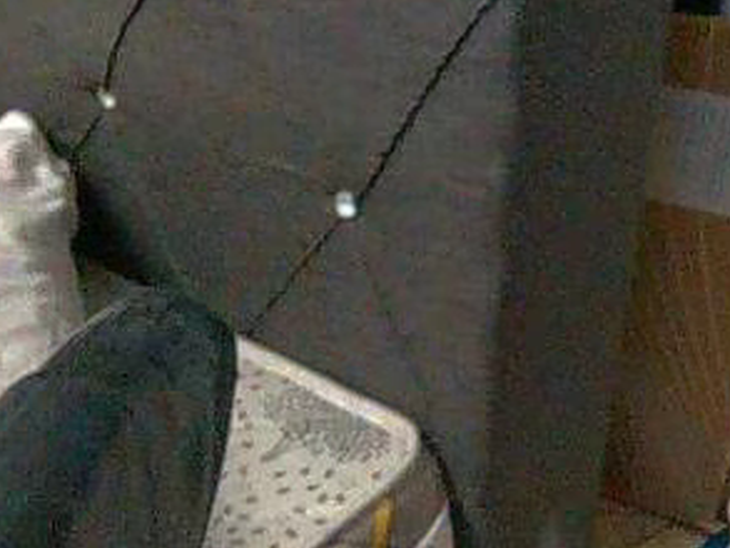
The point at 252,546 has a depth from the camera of 0.660 m.
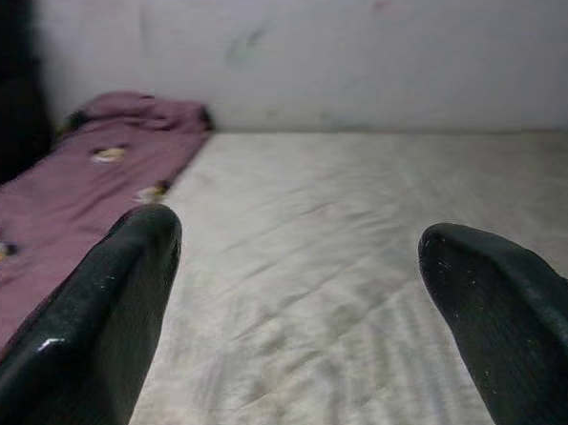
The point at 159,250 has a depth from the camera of 0.084 m.
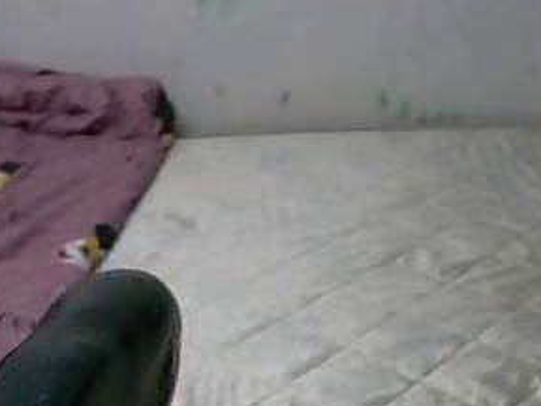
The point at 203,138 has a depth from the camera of 1.446 m.
